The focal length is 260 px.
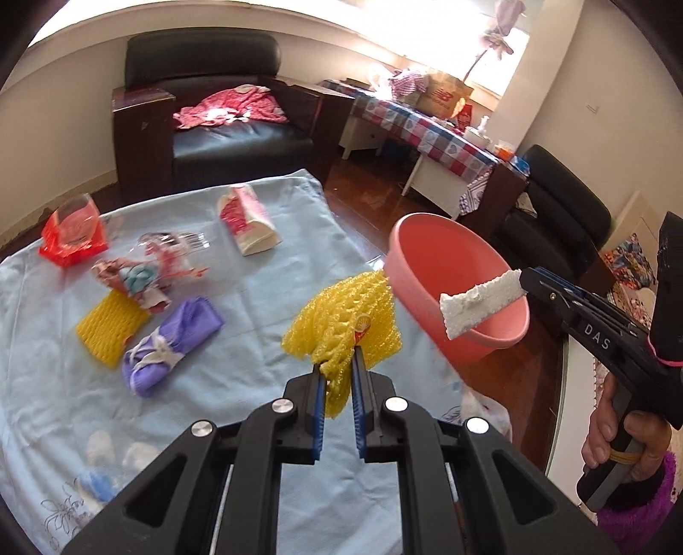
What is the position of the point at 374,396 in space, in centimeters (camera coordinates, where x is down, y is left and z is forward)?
(3.6, -1.2, 8.4)

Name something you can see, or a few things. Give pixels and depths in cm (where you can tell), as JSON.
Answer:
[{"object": "checkered side table", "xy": [431, 132], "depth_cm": 122.8}, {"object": "red bag", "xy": [73, 235]}, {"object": "purple net", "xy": [171, 346]}, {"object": "yellow foam fruit net", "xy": [346, 318]}, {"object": "pink basin", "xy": [457, 273], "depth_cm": 42.3}, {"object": "black armchair", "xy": [238, 148], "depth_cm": 73.9}]

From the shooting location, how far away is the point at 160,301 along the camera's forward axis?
0.178 meters

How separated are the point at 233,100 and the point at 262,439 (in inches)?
49.81

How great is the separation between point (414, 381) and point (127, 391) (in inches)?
9.91

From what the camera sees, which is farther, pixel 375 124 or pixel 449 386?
pixel 375 124

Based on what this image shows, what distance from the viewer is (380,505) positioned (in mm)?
150

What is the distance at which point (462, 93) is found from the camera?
1.262m

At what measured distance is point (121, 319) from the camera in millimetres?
166

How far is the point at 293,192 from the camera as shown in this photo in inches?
14.18

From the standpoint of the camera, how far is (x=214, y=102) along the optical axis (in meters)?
0.822

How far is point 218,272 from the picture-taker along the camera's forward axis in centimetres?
24.9

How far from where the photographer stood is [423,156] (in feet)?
4.503

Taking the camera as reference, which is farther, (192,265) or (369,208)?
(369,208)

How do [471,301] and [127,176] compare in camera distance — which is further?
[127,176]

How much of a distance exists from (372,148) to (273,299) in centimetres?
202.9

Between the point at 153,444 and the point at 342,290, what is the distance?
17.9cm

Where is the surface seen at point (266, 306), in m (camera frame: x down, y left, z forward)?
(0.015, 0.069, 0.243)
